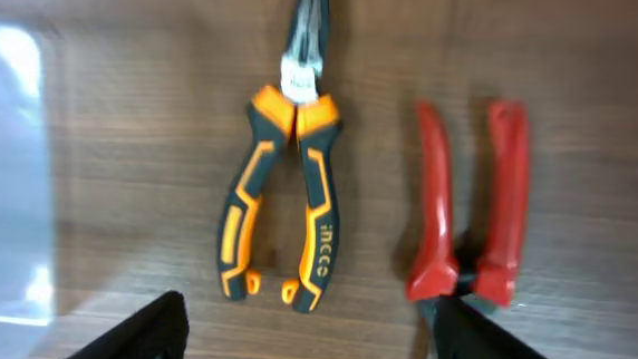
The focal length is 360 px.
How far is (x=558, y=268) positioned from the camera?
0.185 meters

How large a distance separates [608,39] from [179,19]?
190 mm

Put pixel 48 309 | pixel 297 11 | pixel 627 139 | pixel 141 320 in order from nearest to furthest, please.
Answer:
pixel 141 320 → pixel 297 11 → pixel 627 139 → pixel 48 309

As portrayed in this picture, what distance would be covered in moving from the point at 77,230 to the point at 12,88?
0.247 feet

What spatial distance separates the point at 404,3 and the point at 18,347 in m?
0.277

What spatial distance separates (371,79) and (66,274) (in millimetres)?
190

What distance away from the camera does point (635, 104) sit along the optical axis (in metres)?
0.165

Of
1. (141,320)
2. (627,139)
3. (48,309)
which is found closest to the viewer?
(141,320)

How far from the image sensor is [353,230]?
7.19 inches

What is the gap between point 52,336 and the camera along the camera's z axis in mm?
201

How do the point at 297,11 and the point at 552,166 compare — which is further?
the point at 552,166

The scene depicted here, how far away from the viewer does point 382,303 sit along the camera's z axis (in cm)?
19.2

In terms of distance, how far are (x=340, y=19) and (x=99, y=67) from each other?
0.114 meters

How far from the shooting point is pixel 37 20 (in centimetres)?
16.2

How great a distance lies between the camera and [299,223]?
0.599 ft

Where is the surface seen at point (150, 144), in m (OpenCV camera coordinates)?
(-0.083, -0.017, 0.175)

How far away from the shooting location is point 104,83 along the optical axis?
16.8cm

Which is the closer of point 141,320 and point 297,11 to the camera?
point 141,320

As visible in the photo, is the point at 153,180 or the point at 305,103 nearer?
the point at 305,103

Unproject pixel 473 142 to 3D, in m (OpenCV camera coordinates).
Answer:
(0.072, -0.018, 0.171)

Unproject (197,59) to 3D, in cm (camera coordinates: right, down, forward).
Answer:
(-5.6, -5.5, 16.5)

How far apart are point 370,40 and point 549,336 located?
179 millimetres

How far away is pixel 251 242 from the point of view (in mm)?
186
